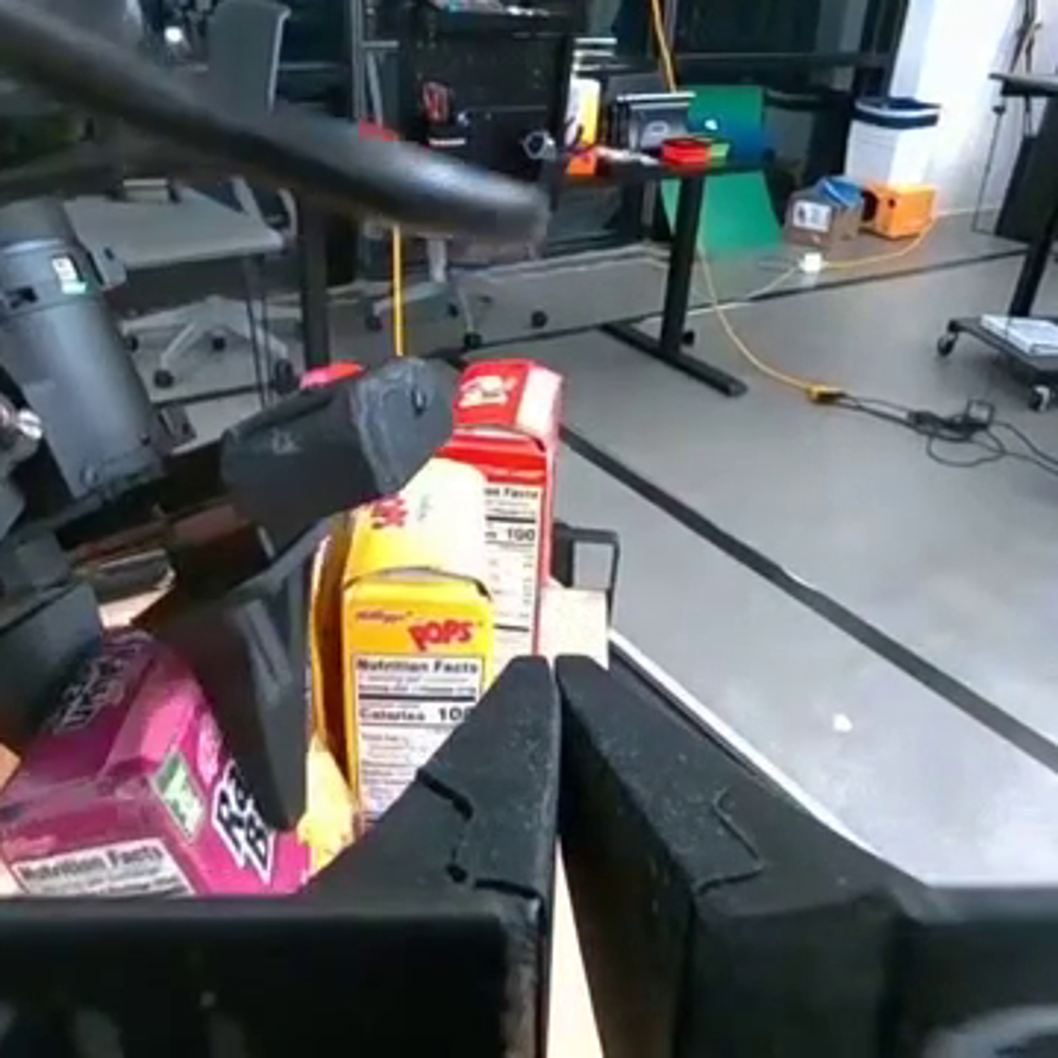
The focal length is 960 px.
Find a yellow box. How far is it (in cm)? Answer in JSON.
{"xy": [415, 603], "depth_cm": 25.8}
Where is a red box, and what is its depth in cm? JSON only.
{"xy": [501, 442], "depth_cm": 33.6}
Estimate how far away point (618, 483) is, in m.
2.706
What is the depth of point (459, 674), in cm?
26.8
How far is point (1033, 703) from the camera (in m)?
1.923
